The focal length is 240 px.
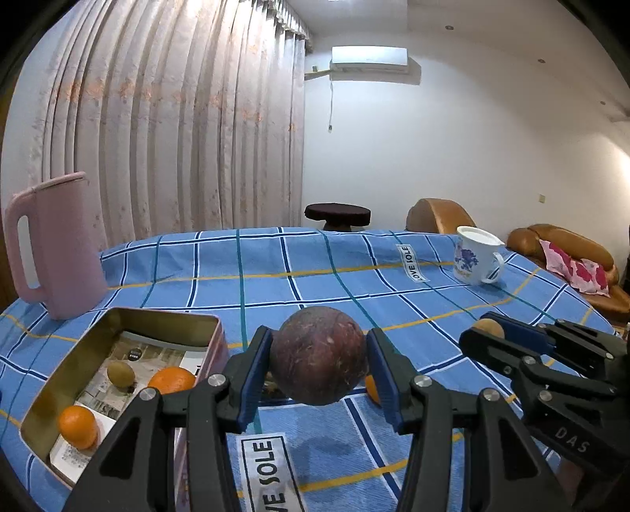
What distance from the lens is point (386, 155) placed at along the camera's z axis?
2.308 m

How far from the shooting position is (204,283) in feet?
1.159

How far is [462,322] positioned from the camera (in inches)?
11.32

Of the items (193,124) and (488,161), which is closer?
(193,124)

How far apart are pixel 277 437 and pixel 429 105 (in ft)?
9.404

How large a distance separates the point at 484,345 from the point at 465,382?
0.121 metres

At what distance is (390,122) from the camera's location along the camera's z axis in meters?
2.141

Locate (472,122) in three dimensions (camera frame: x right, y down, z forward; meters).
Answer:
(1.693, -1.631, 1.863)

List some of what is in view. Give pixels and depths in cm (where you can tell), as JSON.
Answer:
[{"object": "large dark purple round fruit", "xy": [318, 355], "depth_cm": 9.6}, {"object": "pink jug", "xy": [55, 248]}, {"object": "small brown fruit", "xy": [120, 373], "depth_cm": 15.1}, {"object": "white mug", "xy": [475, 256], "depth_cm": 38.5}, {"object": "stool", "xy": [338, 215], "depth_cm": 207.8}, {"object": "open gold tin", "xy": [59, 378]}]

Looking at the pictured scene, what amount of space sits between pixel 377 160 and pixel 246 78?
62.99 inches

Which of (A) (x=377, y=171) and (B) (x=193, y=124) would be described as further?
(A) (x=377, y=171)

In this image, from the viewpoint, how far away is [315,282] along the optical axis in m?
0.385

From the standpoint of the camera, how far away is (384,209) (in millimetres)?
2539

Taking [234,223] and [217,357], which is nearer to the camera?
[217,357]

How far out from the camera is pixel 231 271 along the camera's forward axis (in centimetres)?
38.3

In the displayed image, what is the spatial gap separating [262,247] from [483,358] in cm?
36.7

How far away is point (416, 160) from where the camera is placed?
223.9cm

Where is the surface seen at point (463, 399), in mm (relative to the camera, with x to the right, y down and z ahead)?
(53, 46, 67)
